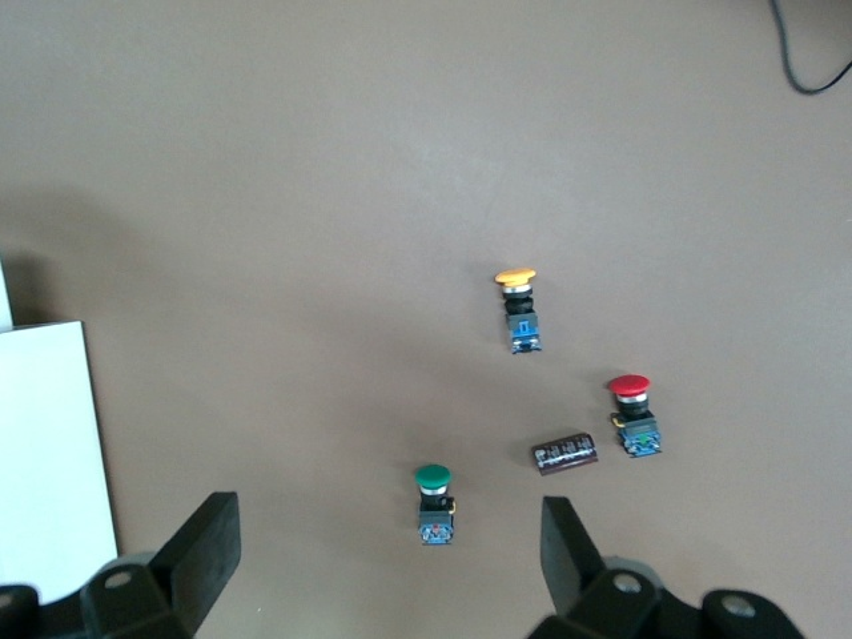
* **the green button at (433,475) left or right of hand:** Right.
* **measured depth of the green button at (433,475):** 21.5 inches.
* **L/R of the red-capped button at (629,385) w.r.t. gripper:** Right.
